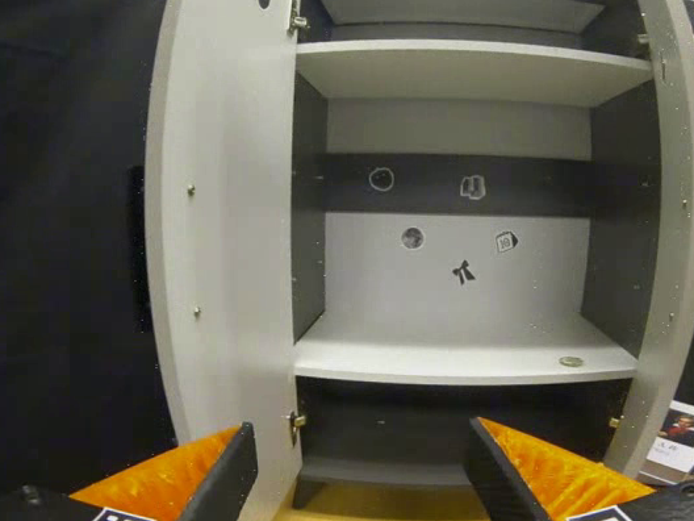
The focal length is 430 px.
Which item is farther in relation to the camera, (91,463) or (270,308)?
(91,463)

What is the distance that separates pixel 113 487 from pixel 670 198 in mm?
567

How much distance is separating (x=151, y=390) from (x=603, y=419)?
110.2cm

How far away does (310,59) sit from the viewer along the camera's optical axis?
48.4cm

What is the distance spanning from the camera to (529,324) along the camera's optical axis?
70.5cm

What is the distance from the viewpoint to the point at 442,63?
49.2 centimetres

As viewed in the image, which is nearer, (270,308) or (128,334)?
(270,308)

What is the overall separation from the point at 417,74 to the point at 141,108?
76.8cm

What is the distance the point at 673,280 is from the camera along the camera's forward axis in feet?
1.271

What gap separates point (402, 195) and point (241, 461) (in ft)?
2.121

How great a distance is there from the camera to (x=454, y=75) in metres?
0.541

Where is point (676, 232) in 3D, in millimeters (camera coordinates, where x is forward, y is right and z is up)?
(383, 380, 34)

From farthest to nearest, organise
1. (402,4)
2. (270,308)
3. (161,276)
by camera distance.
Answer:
(402,4)
(270,308)
(161,276)

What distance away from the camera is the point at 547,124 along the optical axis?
0.667 m

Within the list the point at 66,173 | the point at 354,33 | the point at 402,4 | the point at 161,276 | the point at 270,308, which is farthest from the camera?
the point at 66,173

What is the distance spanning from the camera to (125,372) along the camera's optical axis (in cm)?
98.2

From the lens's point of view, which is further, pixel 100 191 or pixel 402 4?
pixel 100 191

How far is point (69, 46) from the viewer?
680 millimetres

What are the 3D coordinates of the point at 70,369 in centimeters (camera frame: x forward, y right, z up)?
(81.3, -65.2, -29.2)

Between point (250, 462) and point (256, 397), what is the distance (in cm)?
28.0

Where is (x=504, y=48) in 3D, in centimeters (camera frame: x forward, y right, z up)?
(42.3, 18.4, 28.7)

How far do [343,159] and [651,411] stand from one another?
65.8cm

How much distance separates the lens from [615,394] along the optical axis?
1.650 feet
